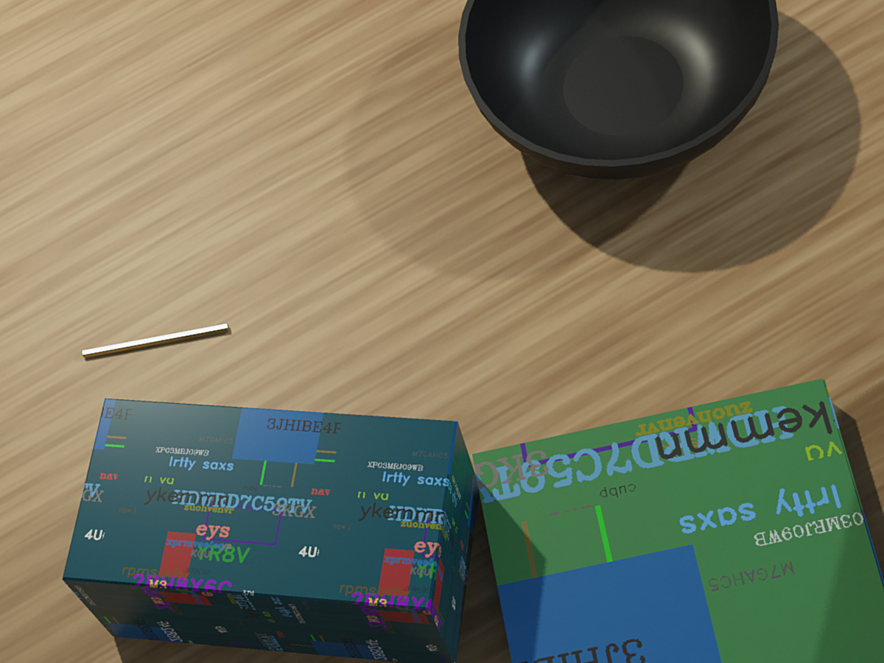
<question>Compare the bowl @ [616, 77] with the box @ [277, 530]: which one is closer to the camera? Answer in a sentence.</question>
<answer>The box sits closer.</answer>
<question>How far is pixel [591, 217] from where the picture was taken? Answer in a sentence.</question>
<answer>That's 33.2 inches.</answer>
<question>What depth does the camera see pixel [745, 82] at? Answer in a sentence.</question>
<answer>Pixel [745, 82] sits about 33.1 inches away.</answer>
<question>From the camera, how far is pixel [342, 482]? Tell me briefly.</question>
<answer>Roughly 28.8 inches from the viewpoint.</answer>
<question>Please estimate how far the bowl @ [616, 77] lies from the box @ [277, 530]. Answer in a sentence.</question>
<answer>My estimate is 10.6 inches.</answer>
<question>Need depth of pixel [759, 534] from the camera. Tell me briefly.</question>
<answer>29.5 inches.</answer>
